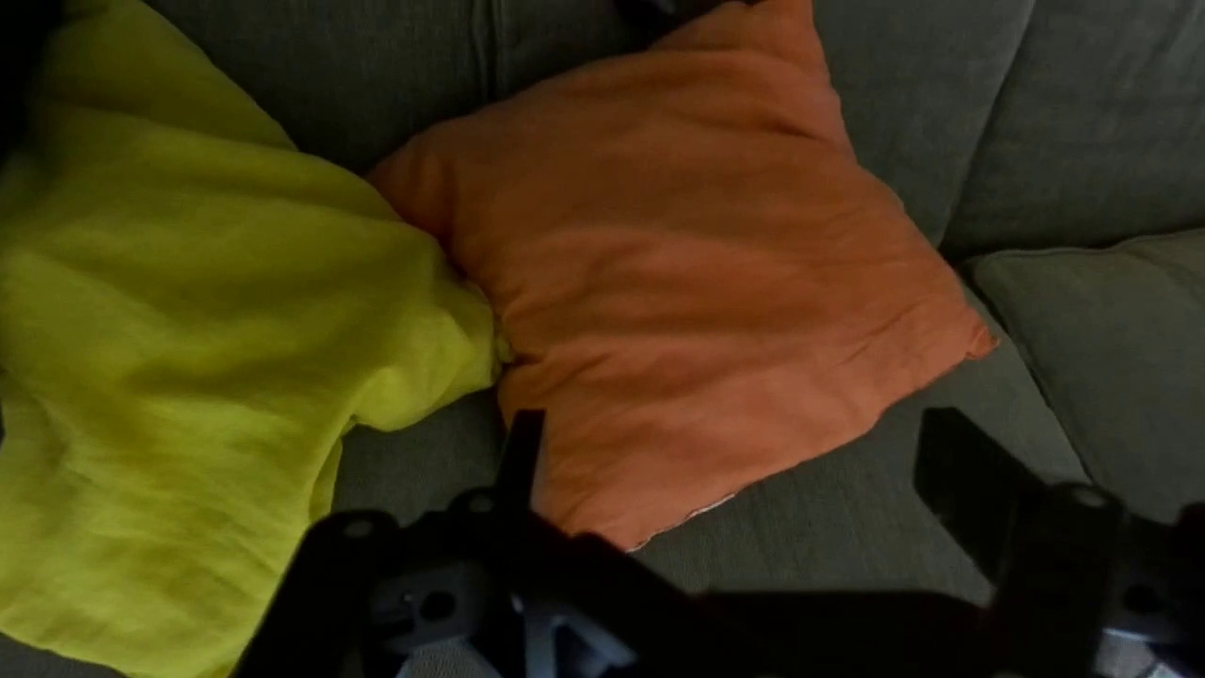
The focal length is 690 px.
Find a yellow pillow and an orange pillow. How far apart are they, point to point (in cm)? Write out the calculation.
Yellow pillow: pixel (198, 348), depth: about 35.9 cm
Orange pillow: pixel (678, 253), depth: about 47.8 cm
Gap across the image: about 27.0 cm
Depth gap = 47.8 - 35.9 = 11.9 cm
Straight-line distance = sqrt(gap across the image^2 + depth gap^2) = sqrt(27.0^2 + 11.9^2) = 29.5 cm
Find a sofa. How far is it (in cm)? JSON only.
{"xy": [1083, 142], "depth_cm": 82.3}
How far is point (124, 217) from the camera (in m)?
0.35
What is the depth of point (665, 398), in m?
0.48
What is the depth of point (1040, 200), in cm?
86.1
